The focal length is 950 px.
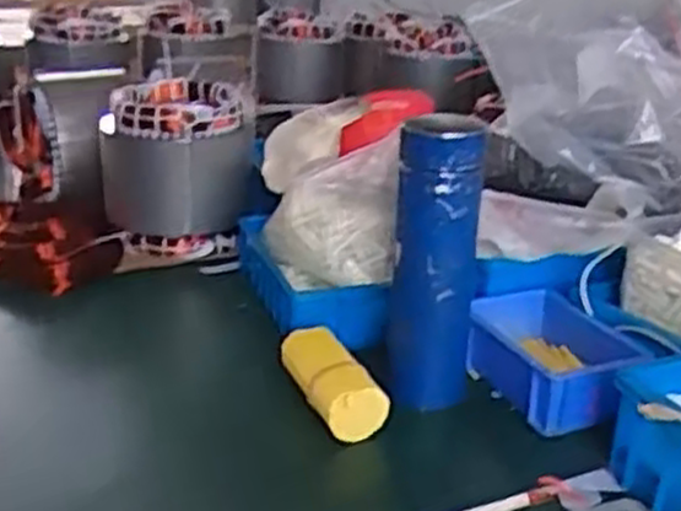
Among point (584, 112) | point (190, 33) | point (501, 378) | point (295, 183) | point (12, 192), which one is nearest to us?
point (501, 378)

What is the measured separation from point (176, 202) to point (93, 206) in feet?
0.355

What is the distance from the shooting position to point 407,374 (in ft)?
2.408

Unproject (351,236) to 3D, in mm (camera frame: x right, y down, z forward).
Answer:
(10, -17, 863)

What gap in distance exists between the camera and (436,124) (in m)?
0.667

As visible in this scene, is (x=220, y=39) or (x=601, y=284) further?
(x=220, y=39)

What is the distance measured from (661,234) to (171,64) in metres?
0.672

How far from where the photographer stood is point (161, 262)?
1013 millimetres

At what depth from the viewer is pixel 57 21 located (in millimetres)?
1429

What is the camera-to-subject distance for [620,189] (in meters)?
0.825

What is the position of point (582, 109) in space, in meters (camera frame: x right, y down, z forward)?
(0.260, -0.156, 1.016)

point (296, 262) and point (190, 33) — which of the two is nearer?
point (296, 262)

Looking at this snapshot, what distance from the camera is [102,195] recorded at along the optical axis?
3.450 ft

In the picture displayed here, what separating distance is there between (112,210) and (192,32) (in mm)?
592

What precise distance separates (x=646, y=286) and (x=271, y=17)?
3.479ft

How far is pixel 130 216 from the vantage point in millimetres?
1040

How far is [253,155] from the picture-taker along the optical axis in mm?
1035

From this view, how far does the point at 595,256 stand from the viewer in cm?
80.9

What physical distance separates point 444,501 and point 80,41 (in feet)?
3.610

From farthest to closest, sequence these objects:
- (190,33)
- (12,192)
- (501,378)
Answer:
(190,33)
(12,192)
(501,378)

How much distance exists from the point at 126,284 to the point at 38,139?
227 millimetres

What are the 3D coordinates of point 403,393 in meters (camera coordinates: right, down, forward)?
(0.049, 0.108, 0.743)

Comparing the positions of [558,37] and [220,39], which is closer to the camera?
[558,37]
